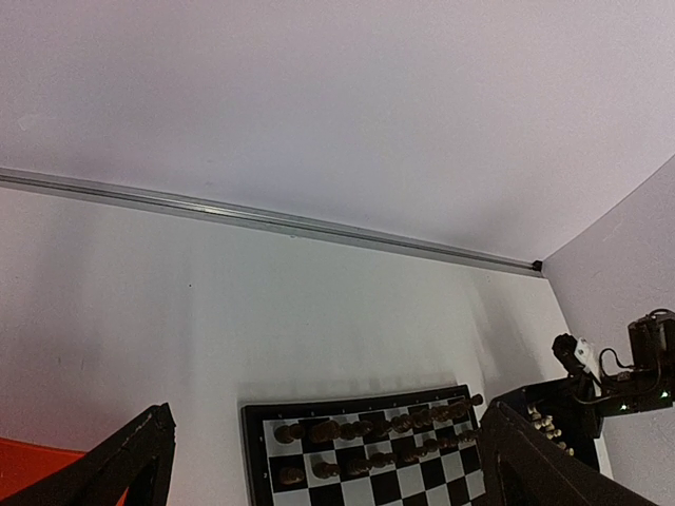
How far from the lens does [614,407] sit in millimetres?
322

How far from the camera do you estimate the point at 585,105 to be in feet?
1.215

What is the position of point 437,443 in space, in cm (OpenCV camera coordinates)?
(11.6, 20.9, 32.6)

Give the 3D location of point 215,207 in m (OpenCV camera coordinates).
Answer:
(-0.134, -0.046, 0.414)

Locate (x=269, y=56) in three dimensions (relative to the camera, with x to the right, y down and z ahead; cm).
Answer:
(-5.1, -16.7, 28.4)

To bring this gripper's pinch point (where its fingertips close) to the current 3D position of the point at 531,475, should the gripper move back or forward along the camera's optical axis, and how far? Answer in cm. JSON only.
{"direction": "back", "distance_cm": 3.1}

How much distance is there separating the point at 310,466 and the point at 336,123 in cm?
33.2

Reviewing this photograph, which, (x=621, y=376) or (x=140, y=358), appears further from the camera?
(x=621, y=376)

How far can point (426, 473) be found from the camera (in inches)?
12.17

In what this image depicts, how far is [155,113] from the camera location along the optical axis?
0.307m

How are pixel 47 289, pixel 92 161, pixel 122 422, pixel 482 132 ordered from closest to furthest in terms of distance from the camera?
pixel 122 422, pixel 47 289, pixel 92 161, pixel 482 132

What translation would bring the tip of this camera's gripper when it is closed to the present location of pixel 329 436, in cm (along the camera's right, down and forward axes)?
(0.2, 10.7, 17.7)

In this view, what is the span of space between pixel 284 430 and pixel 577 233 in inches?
29.77

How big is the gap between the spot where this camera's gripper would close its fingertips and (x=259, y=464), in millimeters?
213

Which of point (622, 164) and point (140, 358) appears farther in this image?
point (622, 164)

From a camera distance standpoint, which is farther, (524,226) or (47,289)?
(524,226)

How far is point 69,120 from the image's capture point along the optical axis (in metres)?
0.283

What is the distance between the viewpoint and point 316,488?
25.8 centimetres

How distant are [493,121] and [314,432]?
0.389 m

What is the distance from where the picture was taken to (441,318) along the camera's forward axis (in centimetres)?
47.5

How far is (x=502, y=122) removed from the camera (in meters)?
0.387

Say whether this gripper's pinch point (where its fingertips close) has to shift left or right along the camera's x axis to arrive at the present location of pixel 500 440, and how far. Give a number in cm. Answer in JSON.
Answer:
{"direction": "right", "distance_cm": 4.7}

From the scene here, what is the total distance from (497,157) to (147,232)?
443 mm

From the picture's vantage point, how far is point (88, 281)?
28.2 cm

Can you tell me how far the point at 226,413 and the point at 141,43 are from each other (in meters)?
0.327

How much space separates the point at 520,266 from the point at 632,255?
26.4 cm

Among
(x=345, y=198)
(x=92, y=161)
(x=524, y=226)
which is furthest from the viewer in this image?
(x=524, y=226)
